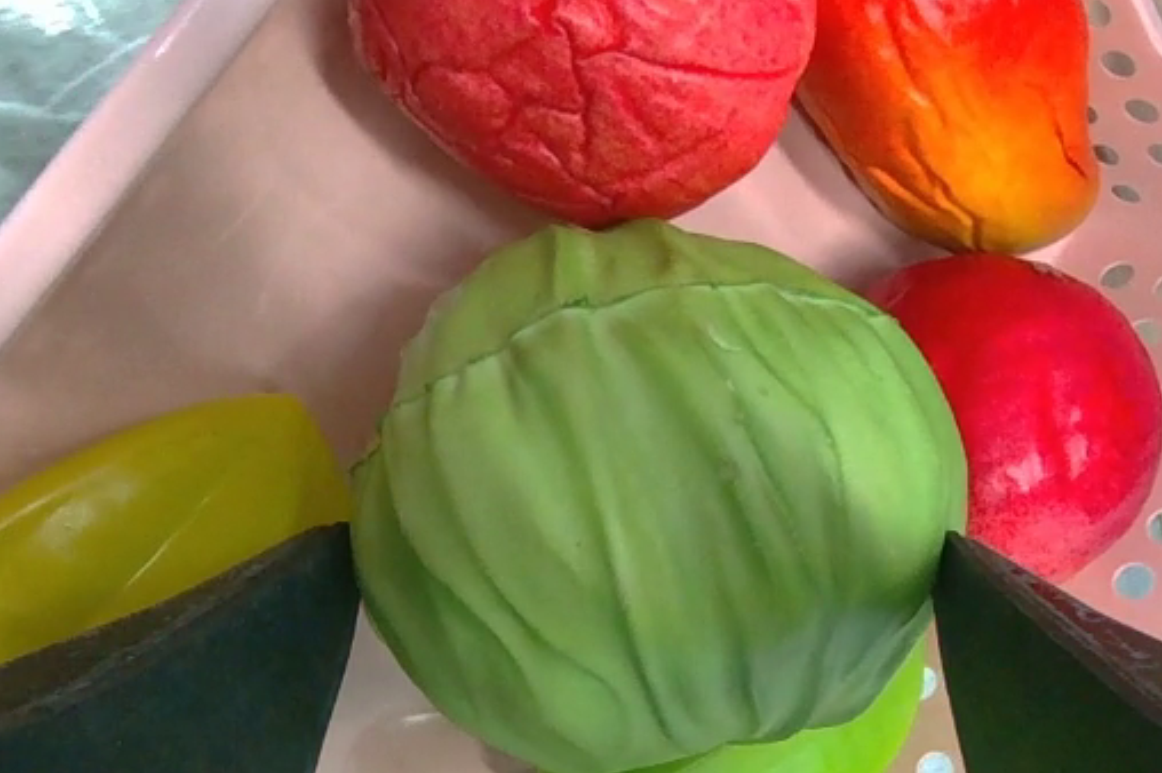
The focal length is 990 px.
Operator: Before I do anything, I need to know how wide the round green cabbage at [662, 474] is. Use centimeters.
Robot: Roughly 7.7 cm.
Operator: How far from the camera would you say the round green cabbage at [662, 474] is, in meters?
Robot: Roughly 0.114 m.
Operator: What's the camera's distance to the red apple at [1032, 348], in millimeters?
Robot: Roughly 185 mm.
